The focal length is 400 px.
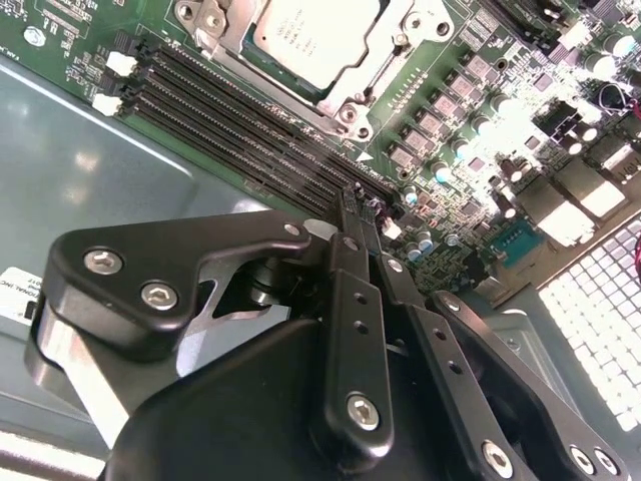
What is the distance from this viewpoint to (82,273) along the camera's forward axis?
70 millimetres

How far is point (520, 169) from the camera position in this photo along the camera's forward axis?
19.7cm

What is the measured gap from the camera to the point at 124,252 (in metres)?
0.079

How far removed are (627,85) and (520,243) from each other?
0.088m

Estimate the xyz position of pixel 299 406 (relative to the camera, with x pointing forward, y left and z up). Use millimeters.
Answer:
(70, 3, -30)

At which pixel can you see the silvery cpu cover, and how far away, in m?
(336, 92), 0.178 m

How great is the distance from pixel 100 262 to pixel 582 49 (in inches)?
8.02

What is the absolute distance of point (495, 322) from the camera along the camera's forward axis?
200 millimetres

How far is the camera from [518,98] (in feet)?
0.607

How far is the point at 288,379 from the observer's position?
7.4cm

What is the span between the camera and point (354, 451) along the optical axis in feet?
0.196

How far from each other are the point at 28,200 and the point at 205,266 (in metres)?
0.186

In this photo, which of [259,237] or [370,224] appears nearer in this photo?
[259,237]

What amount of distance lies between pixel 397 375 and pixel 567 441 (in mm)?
37

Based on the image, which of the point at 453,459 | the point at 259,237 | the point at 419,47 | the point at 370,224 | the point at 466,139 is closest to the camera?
the point at 453,459

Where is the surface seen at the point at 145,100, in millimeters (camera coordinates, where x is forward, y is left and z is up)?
(186, 82, 65)

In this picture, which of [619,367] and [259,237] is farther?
[619,367]

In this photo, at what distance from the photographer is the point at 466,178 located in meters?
0.209
